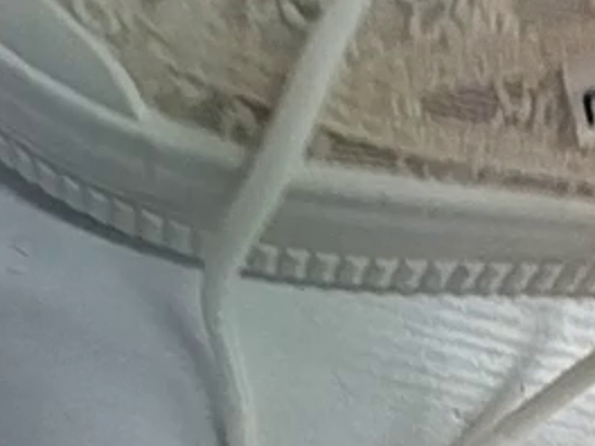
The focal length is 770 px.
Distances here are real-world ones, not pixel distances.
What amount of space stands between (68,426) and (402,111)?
8.8 cm

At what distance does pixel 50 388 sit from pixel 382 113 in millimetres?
85

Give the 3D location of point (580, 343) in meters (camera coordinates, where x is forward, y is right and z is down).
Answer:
(0.146, 0.057, 0.024)

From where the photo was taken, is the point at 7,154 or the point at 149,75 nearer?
the point at 149,75

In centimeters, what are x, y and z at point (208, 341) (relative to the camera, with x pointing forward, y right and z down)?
(14.4, -1.7, 2.3)

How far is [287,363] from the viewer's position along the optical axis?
0.472 feet

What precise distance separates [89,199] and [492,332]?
8.0 centimetres

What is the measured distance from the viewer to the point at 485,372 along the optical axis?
0.474 feet

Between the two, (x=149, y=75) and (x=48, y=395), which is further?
(x=48, y=395)

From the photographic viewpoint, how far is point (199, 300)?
0.477 feet

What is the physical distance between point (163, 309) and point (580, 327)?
0.083 metres

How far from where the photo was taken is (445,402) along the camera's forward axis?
0.470ft

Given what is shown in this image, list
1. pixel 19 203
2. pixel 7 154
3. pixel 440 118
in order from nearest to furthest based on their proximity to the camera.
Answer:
pixel 440 118 < pixel 7 154 < pixel 19 203

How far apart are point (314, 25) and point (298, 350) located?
0.215 feet

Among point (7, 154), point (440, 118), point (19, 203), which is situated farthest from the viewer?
point (19, 203)

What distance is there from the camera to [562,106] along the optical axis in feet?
0.322

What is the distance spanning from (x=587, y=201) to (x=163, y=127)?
6.1cm

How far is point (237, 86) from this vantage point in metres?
0.104

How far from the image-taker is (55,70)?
0.348 ft

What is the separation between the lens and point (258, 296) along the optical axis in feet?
0.479

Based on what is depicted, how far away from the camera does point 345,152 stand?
10.6cm

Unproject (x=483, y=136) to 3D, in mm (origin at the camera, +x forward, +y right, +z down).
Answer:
(101, 25, -11)
